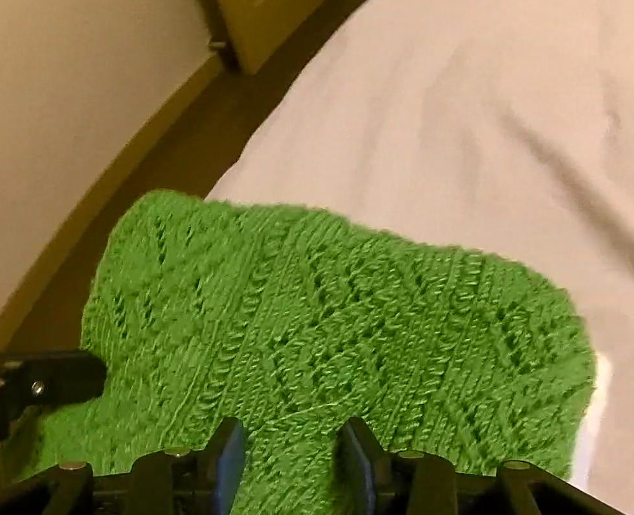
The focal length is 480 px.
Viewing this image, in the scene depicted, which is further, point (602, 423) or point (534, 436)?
point (602, 423)

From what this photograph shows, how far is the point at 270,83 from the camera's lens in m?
1.342

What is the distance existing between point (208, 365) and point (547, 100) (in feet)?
1.094

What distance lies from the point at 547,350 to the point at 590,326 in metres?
0.143

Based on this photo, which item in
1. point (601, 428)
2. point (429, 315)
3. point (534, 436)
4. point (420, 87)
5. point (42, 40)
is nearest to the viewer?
point (534, 436)

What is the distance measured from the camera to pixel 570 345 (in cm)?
13.1

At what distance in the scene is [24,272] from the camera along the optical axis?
3.401 feet

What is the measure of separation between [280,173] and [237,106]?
1.044 meters

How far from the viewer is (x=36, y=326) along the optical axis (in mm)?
1030

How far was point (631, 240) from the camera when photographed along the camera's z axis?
0.864ft

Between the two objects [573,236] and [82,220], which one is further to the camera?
[82,220]

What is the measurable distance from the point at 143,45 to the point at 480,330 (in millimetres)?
1239

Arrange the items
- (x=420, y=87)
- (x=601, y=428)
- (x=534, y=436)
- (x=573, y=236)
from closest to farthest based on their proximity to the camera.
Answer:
(x=534, y=436) → (x=601, y=428) → (x=573, y=236) → (x=420, y=87)

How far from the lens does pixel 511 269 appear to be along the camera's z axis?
14.7 centimetres

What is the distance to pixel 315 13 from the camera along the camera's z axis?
1.539 meters

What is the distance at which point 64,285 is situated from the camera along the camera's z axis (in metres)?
1.080

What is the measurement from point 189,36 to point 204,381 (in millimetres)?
1315

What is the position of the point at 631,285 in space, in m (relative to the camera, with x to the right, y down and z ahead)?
(0.194, 0.009, 0.251)

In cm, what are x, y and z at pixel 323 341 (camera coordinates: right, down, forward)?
(0.2, 2.6, 14.6)

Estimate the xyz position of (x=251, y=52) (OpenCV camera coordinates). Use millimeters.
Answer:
(-183, -617, 1332)

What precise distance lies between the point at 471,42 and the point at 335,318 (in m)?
0.367

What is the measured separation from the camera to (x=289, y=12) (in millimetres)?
1390
